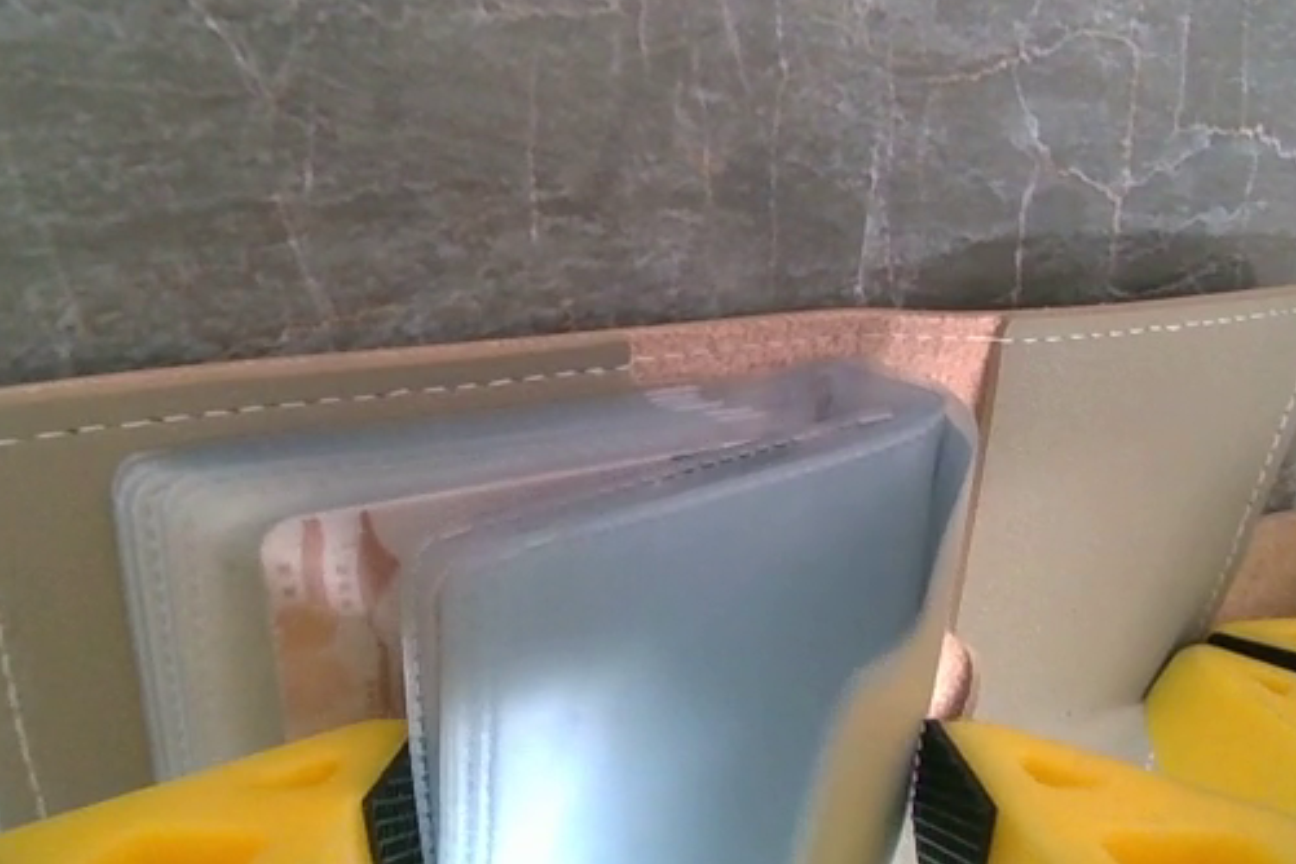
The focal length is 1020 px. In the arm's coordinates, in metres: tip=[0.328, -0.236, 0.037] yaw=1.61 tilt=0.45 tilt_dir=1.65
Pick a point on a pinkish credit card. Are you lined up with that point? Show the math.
Pinkish credit card: pixel (329, 596)
Where the gripper would land: (658, 735)
Offset right in the picture ≈ -0.026 m
Offset up in the picture ≈ 0.019 m
Picture right, in the arm's axes = (cos(yaw), sin(yaw)) = (cos(1.61), sin(1.61)) = (-0.039, 0.999)
Picture up, in the arm's axes = (-sin(yaw), cos(yaw)) = (-0.999, -0.039)
Move = offset right · picture right + offset up · picture up = -0.026 · (-0.039, 0.999) + 0.019 · (-0.999, -0.039) = (-0.018, -0.027) m
Goal = tip + move = (0.328, -0.236) + (-0.018, -0.027) = (0.310, -0.263) m
Distance to move = √((-0.018)² + (-0.027)²) = 0.032 m
Lined up (within 0.02 m)? 0.032 ≥ 0.02, so no
